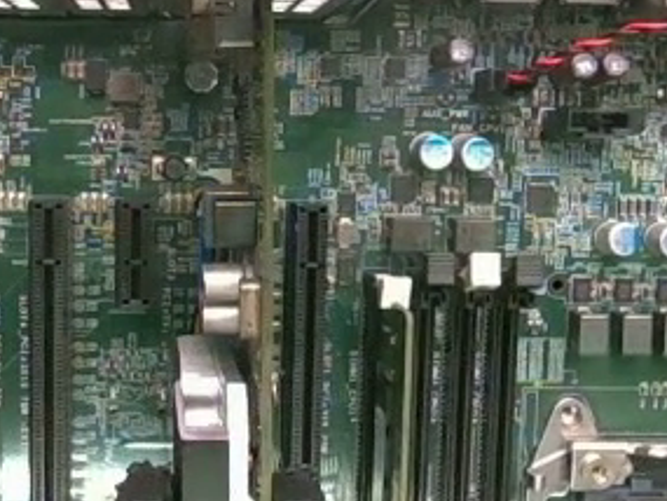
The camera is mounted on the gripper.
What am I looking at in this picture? It is a close view of a green computer circuit board with expansion slots, memory slots, capacitors and a card standing upright in it.
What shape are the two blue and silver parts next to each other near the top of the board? Short cylinders with round tops
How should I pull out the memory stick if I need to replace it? Open the latch at the end of its slot first, then hold the stick by its edges and lift it straight out.
Compute the depth of point <19, 136> in camera coordinates. I need it in inches. A rough figure will do. Tell me briefly. Somewhere near 8 inches.
